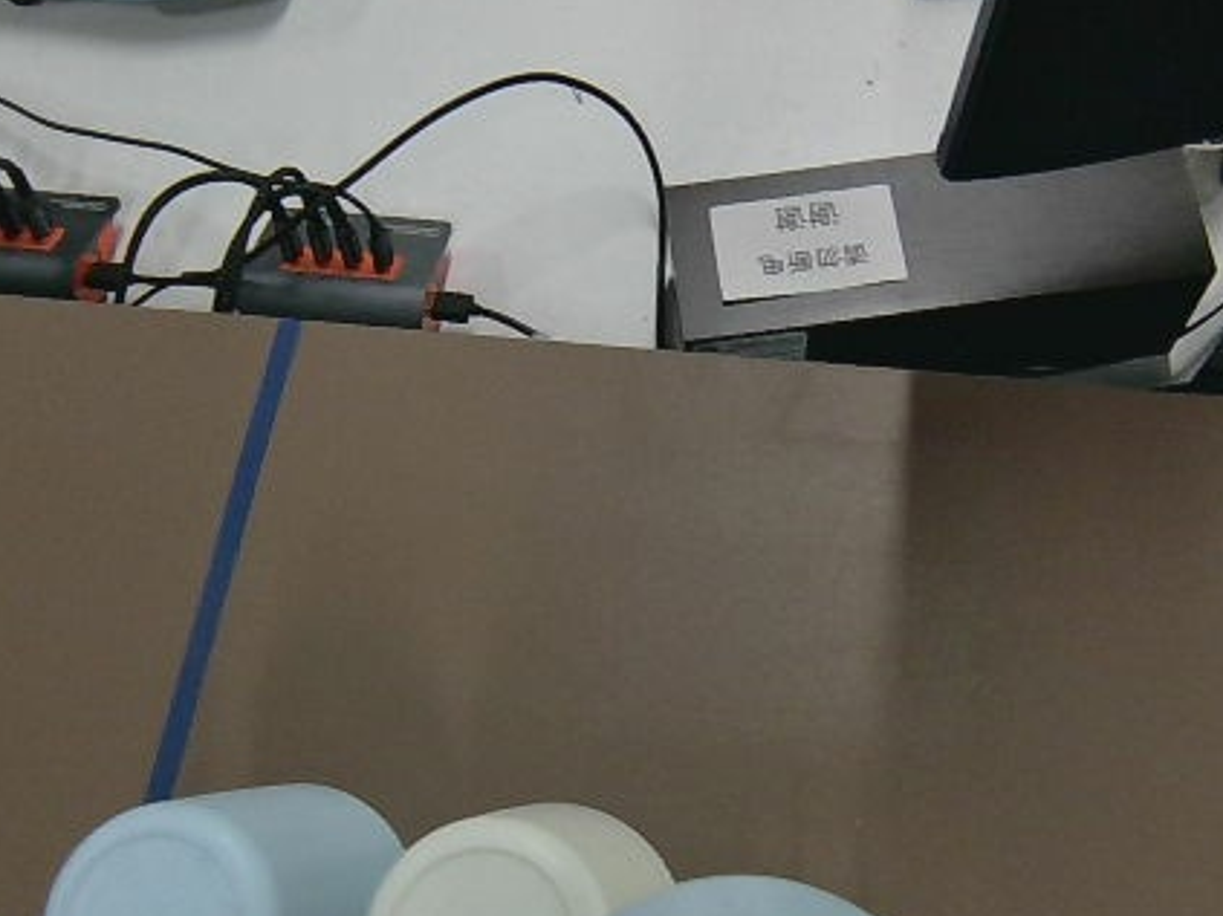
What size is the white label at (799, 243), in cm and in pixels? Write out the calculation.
Real span ≈ 8.0 cm
Opposite edges: (714, 255), (898, 231)
Span in pixels = √((898 - 714)² + (255 - 231)²) = 186 px
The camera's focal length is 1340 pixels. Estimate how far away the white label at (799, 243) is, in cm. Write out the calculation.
Depth = focal length × real span / span in pixels = 1340 × 8.0 / 186 = 57.6 cm
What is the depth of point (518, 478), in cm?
51.4
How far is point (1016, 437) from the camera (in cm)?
50.5
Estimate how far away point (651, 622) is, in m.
0.490
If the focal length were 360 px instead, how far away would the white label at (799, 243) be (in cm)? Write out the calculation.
Depth = focal length × real span / span in pixels = 360 × 8.0 / 186 = 15.5 cm
